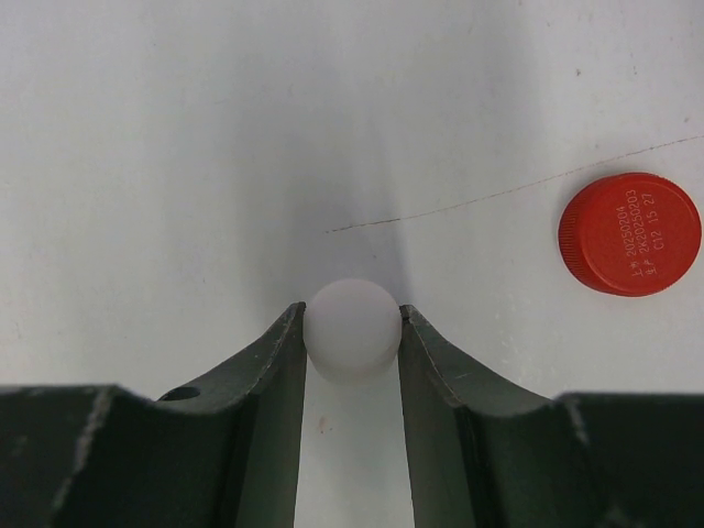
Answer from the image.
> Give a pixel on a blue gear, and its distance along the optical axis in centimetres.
No blue gear in view.
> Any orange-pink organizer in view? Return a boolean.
False
